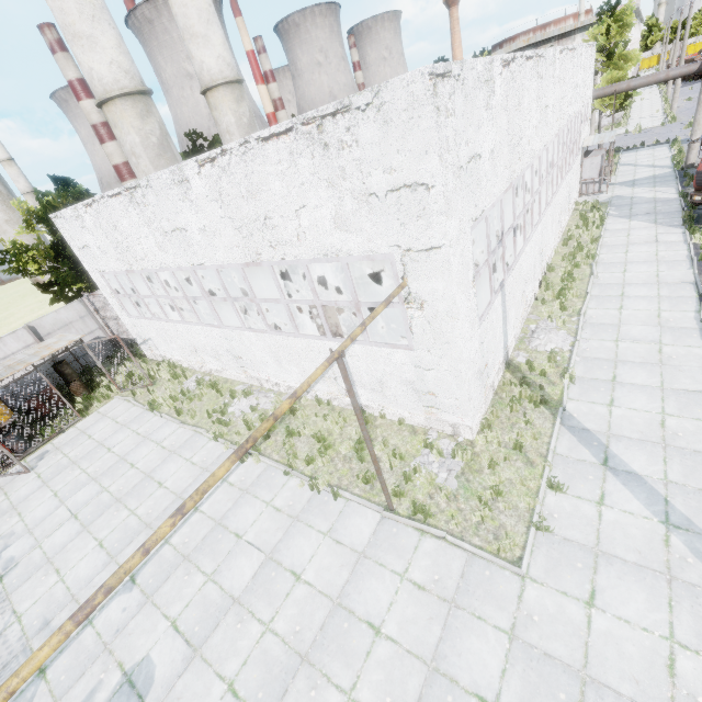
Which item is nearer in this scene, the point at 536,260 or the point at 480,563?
the point at 480,563

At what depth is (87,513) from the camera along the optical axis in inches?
427

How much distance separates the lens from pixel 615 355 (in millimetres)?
10375

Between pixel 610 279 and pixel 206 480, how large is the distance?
52.6 feet

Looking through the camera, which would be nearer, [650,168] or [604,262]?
[604,262]

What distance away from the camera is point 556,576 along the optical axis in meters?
6.30

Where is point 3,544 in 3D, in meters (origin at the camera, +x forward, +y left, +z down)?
(10.70, 10.59, 5.90)

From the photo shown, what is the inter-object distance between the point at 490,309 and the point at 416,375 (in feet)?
8.68

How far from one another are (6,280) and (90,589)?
98.8m

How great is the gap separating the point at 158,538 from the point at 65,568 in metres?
8.79

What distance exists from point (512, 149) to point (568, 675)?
10980mm

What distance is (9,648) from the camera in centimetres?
793

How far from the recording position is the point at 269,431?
11.7m

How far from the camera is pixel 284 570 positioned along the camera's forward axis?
7711 mm

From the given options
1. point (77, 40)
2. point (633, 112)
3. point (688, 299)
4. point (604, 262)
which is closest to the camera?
point (688, 299)

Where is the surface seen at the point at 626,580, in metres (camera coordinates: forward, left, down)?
(5.98, -4.70, 3.92)

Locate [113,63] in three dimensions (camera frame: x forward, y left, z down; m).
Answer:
(17.69, 11.97, -14.51)

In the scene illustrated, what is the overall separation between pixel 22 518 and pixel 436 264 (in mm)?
15044

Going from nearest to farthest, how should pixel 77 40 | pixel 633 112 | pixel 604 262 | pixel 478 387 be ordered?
1. pixel 478 387
2. pixel 604 262
3. pixel 77 40
4. pixel 633 112

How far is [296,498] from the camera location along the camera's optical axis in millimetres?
9219

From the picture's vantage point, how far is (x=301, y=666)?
621cm

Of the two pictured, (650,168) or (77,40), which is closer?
(77,40)

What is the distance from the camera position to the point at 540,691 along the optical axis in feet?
17.0
